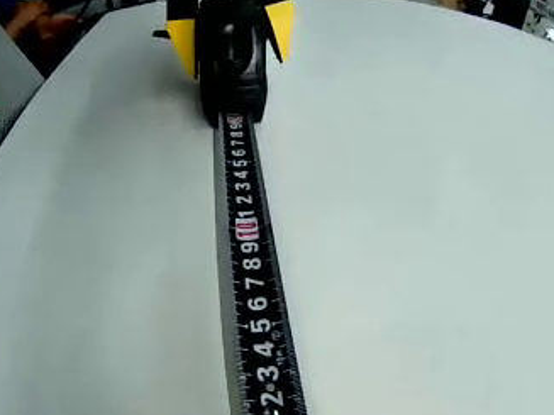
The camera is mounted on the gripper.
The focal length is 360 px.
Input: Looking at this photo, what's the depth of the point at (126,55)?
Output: 35.6 cm
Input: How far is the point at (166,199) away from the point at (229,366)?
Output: 10.5 cm
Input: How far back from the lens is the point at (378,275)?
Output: 16.9 cm
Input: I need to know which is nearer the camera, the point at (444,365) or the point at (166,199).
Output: the point at (444,365)
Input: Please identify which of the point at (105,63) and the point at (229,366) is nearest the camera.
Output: the point at (229,366)
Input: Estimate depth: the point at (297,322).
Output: 15.1 cm
